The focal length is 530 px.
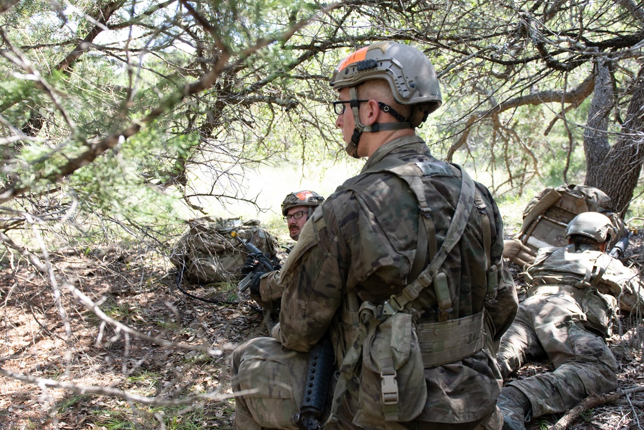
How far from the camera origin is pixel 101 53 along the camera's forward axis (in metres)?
3.69

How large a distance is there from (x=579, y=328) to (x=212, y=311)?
3.50m

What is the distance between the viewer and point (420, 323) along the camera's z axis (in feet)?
7.79

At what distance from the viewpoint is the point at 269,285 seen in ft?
14.6

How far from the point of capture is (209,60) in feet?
11.4

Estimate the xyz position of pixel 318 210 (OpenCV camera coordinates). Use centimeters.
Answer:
(-2, -2, 243)

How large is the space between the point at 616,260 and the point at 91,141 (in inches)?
184

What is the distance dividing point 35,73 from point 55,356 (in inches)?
142

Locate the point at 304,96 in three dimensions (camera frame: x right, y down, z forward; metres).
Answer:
(-0.18, -1.25, 5.60)

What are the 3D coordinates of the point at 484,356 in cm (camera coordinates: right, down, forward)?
(80, 70, 261)

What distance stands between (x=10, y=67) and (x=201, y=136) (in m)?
1.77

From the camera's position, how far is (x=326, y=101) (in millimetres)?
5730

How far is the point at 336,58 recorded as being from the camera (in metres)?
6.48

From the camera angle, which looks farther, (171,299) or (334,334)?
(171,299)

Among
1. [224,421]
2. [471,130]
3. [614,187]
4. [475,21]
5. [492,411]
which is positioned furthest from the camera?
[471,130]

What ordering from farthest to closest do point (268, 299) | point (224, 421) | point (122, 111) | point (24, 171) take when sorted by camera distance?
point (268, 299) → point (224, 421) → point (24, 171) → point (122, 111)

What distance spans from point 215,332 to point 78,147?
3302 mm

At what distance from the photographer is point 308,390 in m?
2.59

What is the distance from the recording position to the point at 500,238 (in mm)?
2674

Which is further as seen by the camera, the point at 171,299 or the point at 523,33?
the point at 171,299

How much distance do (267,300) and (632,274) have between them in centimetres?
340

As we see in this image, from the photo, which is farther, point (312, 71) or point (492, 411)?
point (312, 71)

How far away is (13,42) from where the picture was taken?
3383mm
